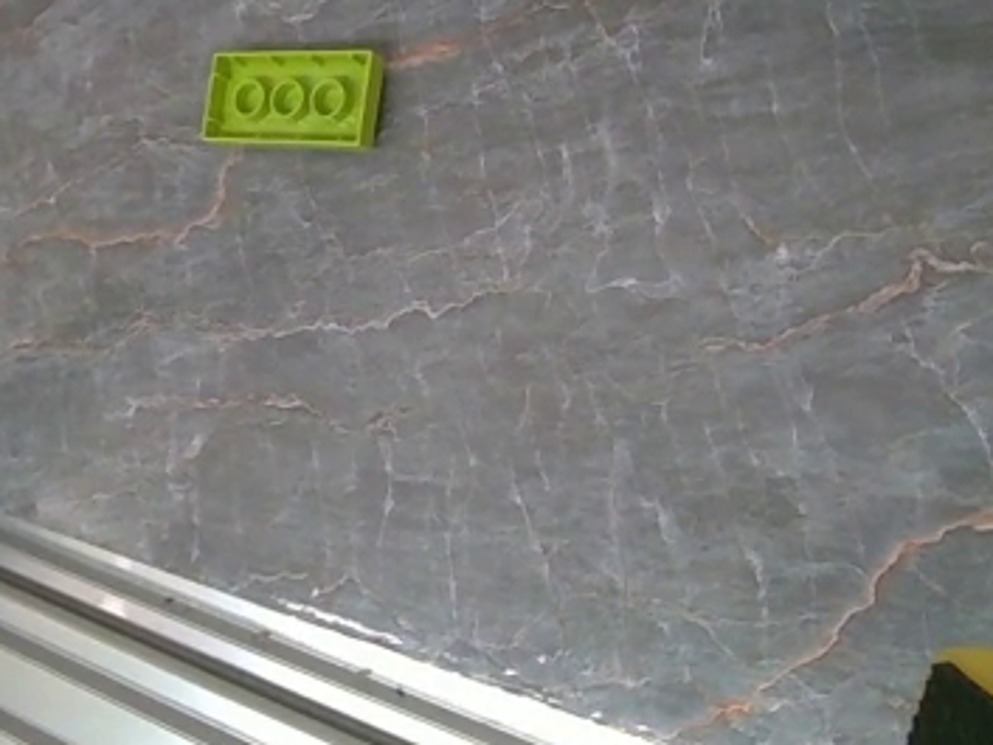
To fit around the green lego, the fingers should spread thirty-two millimetres.
